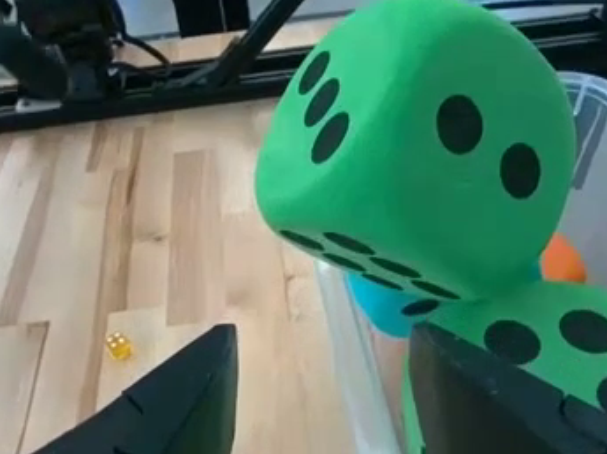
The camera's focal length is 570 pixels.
With depth held fixed, what translation aligns the gripper with the foam dice located at (414, 169)? Reply in plain English.

To point right at the foam dice located at (414, 169), I need to shift 1.1 in to the right and 0.8 in up.

